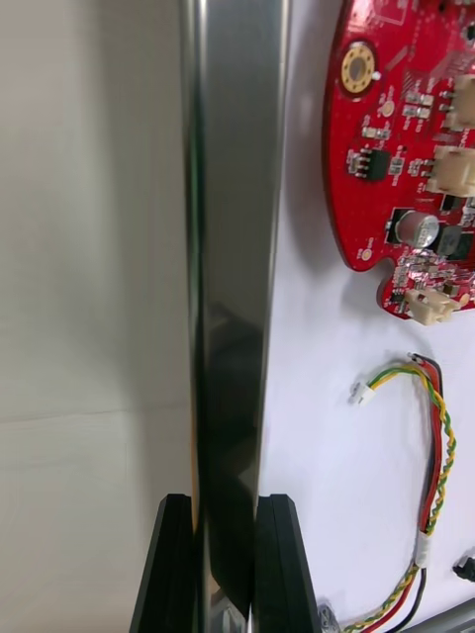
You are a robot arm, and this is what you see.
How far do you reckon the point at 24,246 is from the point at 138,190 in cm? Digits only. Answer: 3
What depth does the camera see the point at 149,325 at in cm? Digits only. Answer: 11
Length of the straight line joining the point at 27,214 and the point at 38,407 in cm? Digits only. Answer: 5
